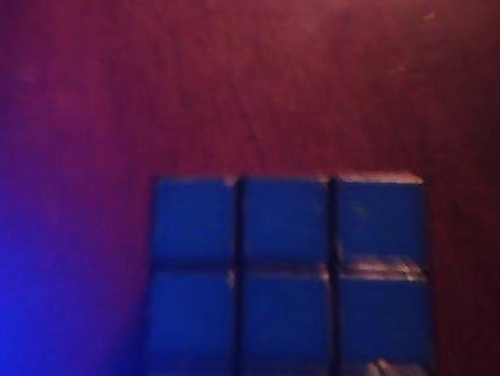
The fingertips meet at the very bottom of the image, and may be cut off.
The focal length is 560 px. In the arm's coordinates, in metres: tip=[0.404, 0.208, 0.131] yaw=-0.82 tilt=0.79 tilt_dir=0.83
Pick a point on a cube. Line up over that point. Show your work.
Cube: pixel (287, 303)
Spot straight below the gripper: (164, 358)
Offset right in the image ≈ 0.024 m
Offset up in the image ≈ 0.011 m
Image right, in the arm's axes = (cos(yaw), sin(yaw)) = (cos(-0.82), sin(-0.82)) = (0.682, -0.731)
Image up, in the arm's axes = (-sin(yaw), cos(yaw)) = (0.731, 0.682)
Move = offset right * image right + offset up * image up = 0.024 * (0.682, -0.731) + 0.011 * (0.731, 0.682) = (0.024, -0.010) m
Target = tip + move = (0.404, 0.208) + (0.024, -0.010) = (0.428, 0.198) m
Length of the move = sqrt(0.024^2 + (-0.010)^2) = 0.026 m
Lined up before the move (within 0.02 m)? 0.026 >= 0.02, so no
